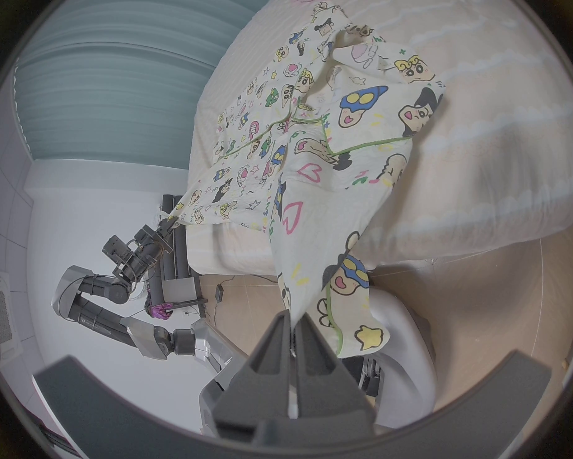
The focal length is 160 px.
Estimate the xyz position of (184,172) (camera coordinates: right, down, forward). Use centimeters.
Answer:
(-160.8, -89.8, 221.2)

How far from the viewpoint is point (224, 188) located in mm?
345

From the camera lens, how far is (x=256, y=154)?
12.27 inches

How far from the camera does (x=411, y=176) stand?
0.131 meters

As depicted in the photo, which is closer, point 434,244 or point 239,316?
point 434,244

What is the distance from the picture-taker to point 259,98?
329mm

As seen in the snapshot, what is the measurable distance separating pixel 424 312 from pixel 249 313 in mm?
1182

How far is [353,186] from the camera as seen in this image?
0.112 m

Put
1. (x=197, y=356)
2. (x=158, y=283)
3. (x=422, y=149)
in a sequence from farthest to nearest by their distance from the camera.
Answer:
1. (x=158, y=283)
2. (x=197, y=356)
3. (x=422, y=149)

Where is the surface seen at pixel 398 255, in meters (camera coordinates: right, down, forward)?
(0.120, 0.028, 0.150)

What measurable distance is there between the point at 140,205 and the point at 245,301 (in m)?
2.039

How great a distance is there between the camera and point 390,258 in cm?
15.6

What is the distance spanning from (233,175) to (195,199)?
0.507ft

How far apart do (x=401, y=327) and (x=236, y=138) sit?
0.638 m

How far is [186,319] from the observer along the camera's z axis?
1.976m

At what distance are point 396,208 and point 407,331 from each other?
1.058 ft

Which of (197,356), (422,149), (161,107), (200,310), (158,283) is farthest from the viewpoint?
(200,310)

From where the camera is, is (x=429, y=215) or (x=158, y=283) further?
(x=158, y=283)

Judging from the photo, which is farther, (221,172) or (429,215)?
(221,172)

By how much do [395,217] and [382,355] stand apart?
1.173 ft

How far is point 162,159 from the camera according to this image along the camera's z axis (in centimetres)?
183.5

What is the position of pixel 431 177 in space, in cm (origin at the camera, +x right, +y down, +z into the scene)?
(13.9, -5.0, 11.8)

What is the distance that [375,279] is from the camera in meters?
0.524
